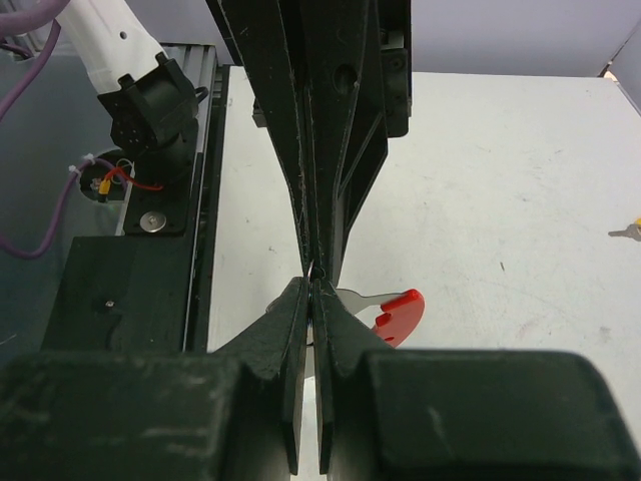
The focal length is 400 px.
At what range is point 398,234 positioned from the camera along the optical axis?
494mm

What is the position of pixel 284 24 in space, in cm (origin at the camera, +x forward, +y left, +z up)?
(12.9, 1.1, 7.1)

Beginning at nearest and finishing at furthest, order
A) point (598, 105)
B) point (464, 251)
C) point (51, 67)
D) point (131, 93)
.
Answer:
point (131, 93), point (464, 251), point (51, 67), point (598, 105)

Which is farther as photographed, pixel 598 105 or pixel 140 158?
pixel 598 105

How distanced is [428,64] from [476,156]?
0.254 meters

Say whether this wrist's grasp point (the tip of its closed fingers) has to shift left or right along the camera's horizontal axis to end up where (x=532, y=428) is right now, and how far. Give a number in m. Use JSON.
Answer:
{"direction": "right", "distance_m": 0.019}

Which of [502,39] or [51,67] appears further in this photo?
[502,39]

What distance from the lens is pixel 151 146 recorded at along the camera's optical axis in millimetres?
416

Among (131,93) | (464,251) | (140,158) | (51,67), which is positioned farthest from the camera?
(51,67)

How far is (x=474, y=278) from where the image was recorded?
46.9 centimetres

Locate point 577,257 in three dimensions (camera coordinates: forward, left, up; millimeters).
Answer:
(499, -331, -23)

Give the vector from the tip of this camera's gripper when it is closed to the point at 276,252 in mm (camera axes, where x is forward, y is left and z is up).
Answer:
(316, 46, 4)

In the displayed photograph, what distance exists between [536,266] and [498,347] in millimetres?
129

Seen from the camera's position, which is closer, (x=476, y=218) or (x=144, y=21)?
(x=476, y=218)

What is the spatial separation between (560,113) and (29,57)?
2.875 feet

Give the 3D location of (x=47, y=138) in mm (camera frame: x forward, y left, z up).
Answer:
(530, 368, 136)

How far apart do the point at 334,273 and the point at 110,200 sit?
1.375ft

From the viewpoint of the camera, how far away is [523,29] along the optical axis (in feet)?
2.253

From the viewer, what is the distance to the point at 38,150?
51.6 cm

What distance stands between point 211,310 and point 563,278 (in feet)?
1.376

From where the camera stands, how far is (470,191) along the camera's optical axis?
1.788 feet

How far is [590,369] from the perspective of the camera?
33 mm

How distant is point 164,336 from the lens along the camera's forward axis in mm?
399

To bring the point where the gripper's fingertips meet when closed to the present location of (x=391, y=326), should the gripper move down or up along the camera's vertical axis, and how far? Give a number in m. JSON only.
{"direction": "down", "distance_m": 0.027}

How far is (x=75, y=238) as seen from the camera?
0.448 metres

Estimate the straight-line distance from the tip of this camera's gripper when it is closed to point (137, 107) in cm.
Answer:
31.9

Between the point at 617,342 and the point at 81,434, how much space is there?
1.806ft
